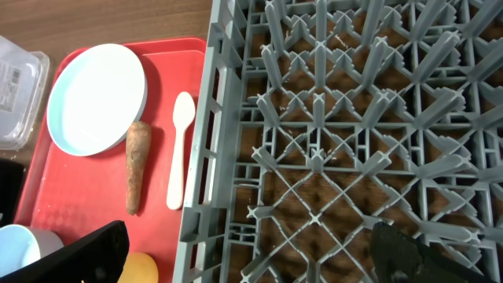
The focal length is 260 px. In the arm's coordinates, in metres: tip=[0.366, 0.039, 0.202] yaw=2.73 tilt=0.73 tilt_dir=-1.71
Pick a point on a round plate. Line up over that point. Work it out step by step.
Round plate: at (98, 93)
Going straight down, the gripper lands at: (291, 218)
Error right in the image ~ -0.304 m
Error up in the image ~ 0.188 m
Image right, in the arm's axes = (cos(yaw), sin(yaw)) = (cos(2.73), sin(2.73)) = (-0.916, 0.400)
Image up, in the arm's axes = (-sin(yaw), cos(yaw)) = (-0.400, -0.916)
Move = error right * image right + error up * image up = -0.304 * (-0.916, 0.400) + 0.188 * (-0.400, -0.916) = (0.203, -0.294) m
Goal = tip + move = (0.366, 0.039) + (0.203, -0.294) = (0.569, -0.255) m
Distance to move = sqrt(0.203**2 + (-0.294)**2) = 0.357 m
Already lined up (within 0.02 m)? 0.357 >= 0.02, so no
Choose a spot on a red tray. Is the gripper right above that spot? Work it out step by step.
Red tray: at (72, 200)
Going straight down, the gripper lands at: (291, 218)
Error right in the image ~ -0.323 m
Error up in the image ~ 0.020 m
Image right, in the arm's axes = (cos(yaw), sin(yaw)) = (cos(2.73), sin(2.73)) = (-0.916, 0.400)
Image up, in the arm's axes = (-sin(yaw), cos(yaw)) = (-0.400, -0.916)
Move = error right * image right + error up * image up = -0.323 * (-0.916, 0.400) + 0.020 * (-0.400, -0.916) = (0.288, -0.148) m
Goal = tip + move = (0.366, 0.039) + (0.288, -0.148) = (0.654, -0.109) m
Distance to move = sqrt(0.288**2 + (-0.148)**2) = 0.324 m
Lined up (within 0.02 m)? 0.324 >= 0.02, so no
